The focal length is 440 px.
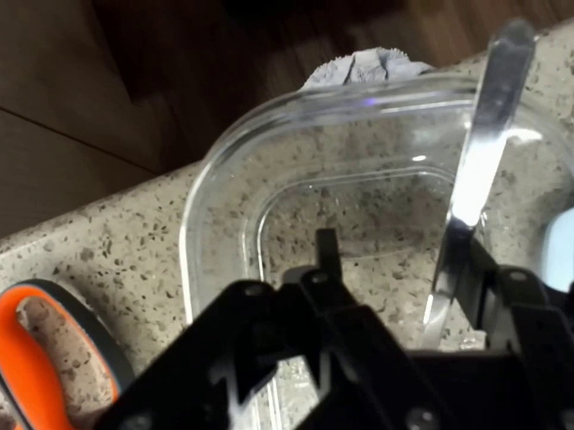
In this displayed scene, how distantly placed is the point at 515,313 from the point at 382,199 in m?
0.093

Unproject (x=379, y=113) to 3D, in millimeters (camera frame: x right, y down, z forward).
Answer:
(41, -45, 190)

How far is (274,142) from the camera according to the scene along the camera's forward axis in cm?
19.1

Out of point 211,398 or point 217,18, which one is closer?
point 211,398

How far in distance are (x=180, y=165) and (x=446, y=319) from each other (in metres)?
0.930

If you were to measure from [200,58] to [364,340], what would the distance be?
1063 millimetres

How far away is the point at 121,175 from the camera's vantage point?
72.2 centimetres

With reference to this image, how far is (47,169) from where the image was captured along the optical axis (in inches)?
19.66

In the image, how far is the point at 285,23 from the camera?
3.458ft

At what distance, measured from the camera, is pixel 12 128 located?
0.465 metres

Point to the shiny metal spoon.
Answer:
[479, 174]

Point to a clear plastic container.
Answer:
[190, 245]

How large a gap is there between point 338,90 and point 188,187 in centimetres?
7.8

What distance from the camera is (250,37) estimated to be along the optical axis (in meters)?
1.053

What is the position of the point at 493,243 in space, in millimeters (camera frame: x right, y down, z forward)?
(90, 13, 185)

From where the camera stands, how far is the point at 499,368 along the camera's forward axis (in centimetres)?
9.0

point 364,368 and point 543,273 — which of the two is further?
point 543,273

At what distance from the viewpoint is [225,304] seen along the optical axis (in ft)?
0.371

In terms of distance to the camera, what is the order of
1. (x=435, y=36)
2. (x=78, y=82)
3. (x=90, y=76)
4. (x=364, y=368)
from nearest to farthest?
1. (x=364, y=368)
2. (x=78, y=82)
3. (x=90, y=76)
4. (x=435, y=36)
